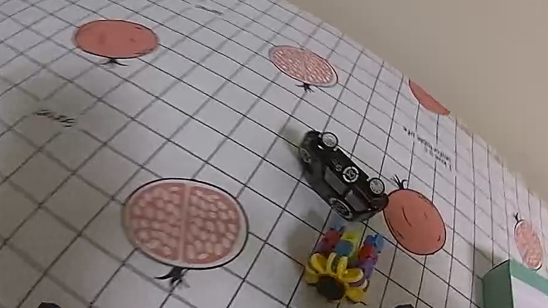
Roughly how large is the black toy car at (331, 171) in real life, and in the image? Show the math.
True span ~ 6.9 cm
Edges: (301, 142), (376, 213)
Span in pixels = sqrt((376 - 301)**2 + (213 - 142)**2) = 103 px
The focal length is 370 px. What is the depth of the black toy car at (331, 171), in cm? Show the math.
Distance = focal length * true span / span in pixels = 370 * 6.9 / 103 = 24.8 cm
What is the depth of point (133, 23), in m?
0.307
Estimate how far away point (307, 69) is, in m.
0.342
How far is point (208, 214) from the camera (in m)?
0.223
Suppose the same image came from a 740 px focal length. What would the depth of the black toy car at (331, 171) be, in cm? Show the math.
Distance = focal length * true span / span in pixels = 740 * 6.9 / 103 = 49.6 cm
